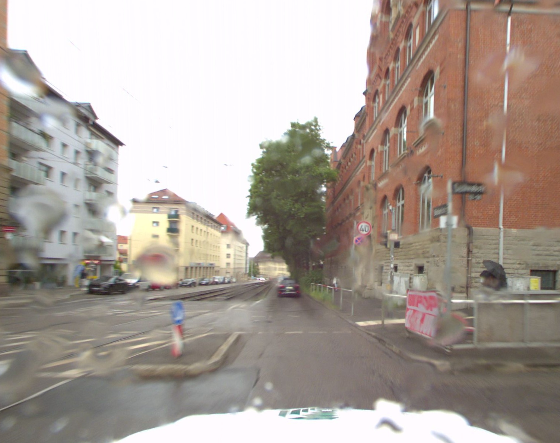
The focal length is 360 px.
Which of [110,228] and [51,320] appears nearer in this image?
[51,320]

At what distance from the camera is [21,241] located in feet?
93.4

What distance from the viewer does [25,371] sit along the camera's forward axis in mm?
5560

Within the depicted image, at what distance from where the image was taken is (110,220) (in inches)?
1776

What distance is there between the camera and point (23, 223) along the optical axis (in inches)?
1202

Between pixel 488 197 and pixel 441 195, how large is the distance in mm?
1905

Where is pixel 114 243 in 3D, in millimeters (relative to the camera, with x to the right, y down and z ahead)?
(-20009, 2905, 45511)

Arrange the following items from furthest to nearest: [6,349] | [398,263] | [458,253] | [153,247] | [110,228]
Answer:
[153,247]
[110,228]
[398,263]
[458,253]
[6,349]

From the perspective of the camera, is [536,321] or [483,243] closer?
[536,321]

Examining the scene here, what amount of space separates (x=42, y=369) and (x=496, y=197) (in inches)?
586

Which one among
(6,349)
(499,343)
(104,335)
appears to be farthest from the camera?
(104,335)

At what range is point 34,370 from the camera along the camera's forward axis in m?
5.72

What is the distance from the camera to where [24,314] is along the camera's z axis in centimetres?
1472

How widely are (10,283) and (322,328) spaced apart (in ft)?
88.3

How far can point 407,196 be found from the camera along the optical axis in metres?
18.1

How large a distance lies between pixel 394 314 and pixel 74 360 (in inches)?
422

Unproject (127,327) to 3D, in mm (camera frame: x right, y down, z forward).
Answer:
(-4265, 2998, 10193)

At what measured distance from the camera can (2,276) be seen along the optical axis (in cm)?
2330

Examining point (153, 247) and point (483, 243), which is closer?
point (483, 243)

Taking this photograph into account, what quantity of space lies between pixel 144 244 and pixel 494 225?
68.3 metres

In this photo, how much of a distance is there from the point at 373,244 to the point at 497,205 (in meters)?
10.7

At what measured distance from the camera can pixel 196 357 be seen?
19.1 ft

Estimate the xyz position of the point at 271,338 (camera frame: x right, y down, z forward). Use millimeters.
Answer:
(-187, 2798, 8441)
